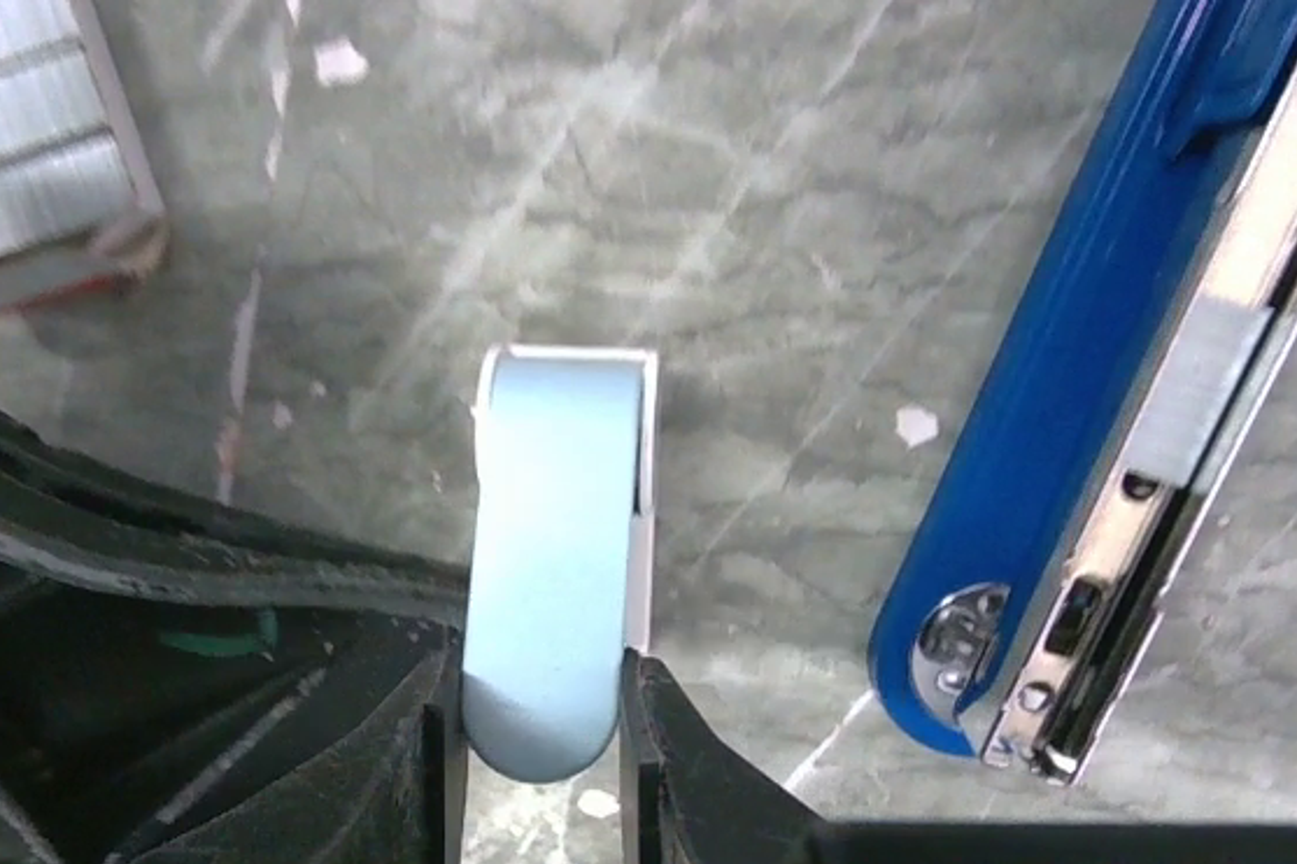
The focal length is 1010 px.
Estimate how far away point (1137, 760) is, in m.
0.187
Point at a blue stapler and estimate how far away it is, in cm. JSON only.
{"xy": [1272, 94], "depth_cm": 12.8}
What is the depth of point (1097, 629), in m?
0.144
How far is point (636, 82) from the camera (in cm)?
15.9
